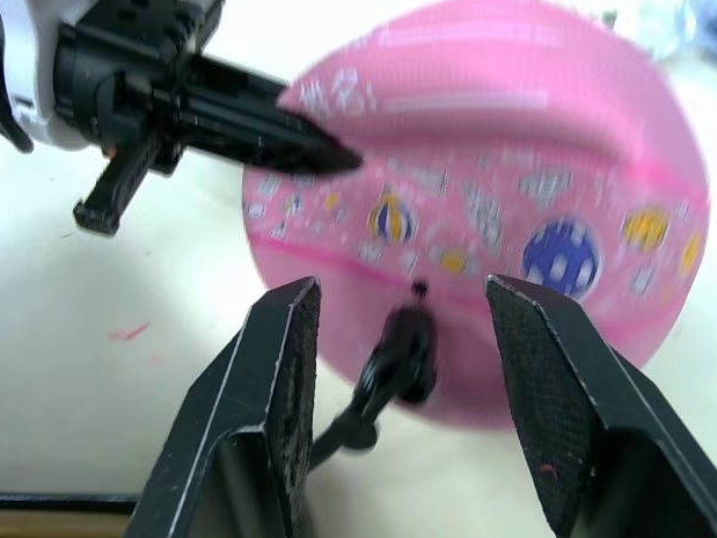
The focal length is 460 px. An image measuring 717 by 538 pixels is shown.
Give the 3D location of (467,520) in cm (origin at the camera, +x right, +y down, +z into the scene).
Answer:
(4.9, 11.2, 20.3)

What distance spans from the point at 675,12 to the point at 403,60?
0.41 meters

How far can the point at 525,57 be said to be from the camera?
124 millimetres

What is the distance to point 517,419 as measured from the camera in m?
0.08

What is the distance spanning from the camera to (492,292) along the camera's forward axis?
100 millimetres

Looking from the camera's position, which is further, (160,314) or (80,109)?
(160,314)

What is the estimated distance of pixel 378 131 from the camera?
0.16m

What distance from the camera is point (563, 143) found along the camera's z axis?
12.9cm

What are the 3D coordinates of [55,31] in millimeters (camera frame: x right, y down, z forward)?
(-92, -72, 135)

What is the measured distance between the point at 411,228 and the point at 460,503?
130 mm

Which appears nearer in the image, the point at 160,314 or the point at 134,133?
the point at 134,133

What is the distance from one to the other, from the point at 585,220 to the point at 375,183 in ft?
0.25

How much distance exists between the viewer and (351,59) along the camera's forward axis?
14.6cm

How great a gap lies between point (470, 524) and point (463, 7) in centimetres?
20.4

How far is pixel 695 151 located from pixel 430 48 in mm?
82

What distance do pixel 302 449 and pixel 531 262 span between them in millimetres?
99

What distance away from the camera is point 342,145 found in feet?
0.56

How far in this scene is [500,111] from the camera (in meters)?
0.13

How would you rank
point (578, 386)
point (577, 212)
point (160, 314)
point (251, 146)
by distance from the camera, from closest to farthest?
point (578, 386), point (577, 212), point (251, 146), point (160, 314)

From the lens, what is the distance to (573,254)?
13.6 centimetres

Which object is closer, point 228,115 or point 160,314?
point 228,115

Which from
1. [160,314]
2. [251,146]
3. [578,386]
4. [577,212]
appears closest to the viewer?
[578,386]

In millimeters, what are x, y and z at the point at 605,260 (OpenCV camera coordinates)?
(73, -3, 133)
